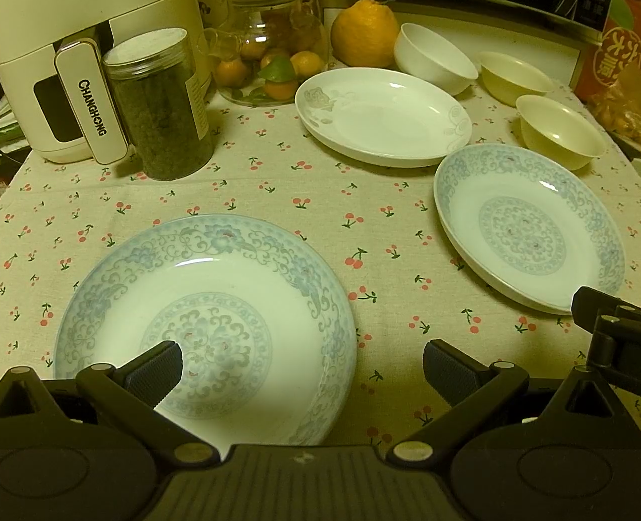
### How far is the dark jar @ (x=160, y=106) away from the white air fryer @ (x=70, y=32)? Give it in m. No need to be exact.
Straight line: 0.12 metres.

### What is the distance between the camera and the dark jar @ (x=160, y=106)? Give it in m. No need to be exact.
0.25 metres.

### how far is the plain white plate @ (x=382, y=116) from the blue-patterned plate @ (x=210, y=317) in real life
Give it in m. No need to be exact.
Estimated: 0.27 metres.

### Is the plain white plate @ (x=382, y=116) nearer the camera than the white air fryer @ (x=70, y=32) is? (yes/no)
no

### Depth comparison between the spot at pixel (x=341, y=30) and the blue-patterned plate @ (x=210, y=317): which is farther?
I think the spot at pixel (x=341, y=30).

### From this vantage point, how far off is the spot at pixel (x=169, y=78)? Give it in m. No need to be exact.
Around 0.24 metres.

